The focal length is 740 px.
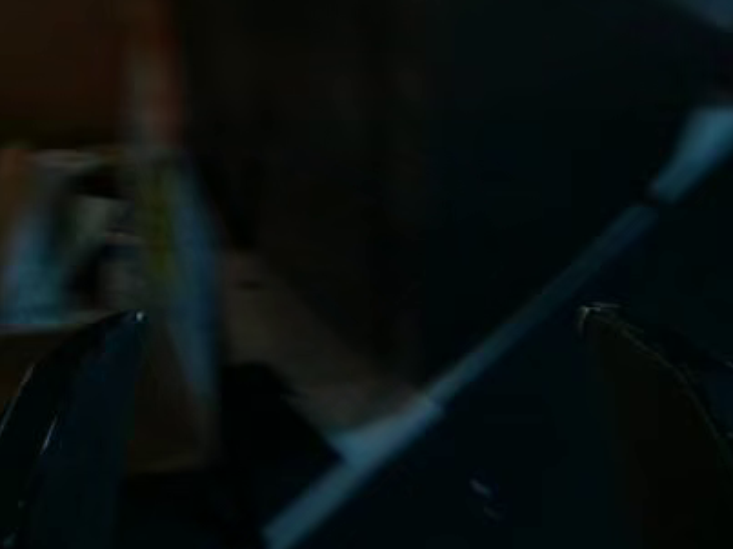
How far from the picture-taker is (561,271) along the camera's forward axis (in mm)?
1010

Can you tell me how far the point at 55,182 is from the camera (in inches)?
20.38

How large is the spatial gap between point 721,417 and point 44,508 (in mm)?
71

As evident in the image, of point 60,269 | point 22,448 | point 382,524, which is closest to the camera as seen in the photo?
point 22,448

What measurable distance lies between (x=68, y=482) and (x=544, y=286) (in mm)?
959

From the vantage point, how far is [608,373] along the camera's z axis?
0.11m

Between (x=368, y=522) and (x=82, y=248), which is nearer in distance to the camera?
(x=82, y=248)

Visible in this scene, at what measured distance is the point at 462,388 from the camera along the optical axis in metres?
0.94

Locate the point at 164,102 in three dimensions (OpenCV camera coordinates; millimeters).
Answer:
(-114, -97, 400)

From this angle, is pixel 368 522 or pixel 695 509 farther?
pixel 368 522

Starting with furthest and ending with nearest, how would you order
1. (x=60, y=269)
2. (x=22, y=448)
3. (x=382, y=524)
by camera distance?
(x=382, y=524) > (x=60, y=269) > (x=22, y=448)

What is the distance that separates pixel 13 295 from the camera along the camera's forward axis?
449mm

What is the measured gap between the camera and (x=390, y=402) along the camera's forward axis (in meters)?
0.94

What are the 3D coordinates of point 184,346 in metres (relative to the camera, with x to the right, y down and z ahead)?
(-0.096, 0.037, 0.382)

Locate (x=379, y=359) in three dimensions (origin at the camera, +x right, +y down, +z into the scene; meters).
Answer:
(0.015, 0.107, 0.952)

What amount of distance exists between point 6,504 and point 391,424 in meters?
0.87

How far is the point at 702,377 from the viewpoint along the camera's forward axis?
0.09 m

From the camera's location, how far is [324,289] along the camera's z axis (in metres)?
0.96

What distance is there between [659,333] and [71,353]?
0.251 feet

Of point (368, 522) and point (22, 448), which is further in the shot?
point (368, 522)

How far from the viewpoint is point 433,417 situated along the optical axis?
92.3 centimetres

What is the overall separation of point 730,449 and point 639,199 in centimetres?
104.7

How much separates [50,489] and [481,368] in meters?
0.91
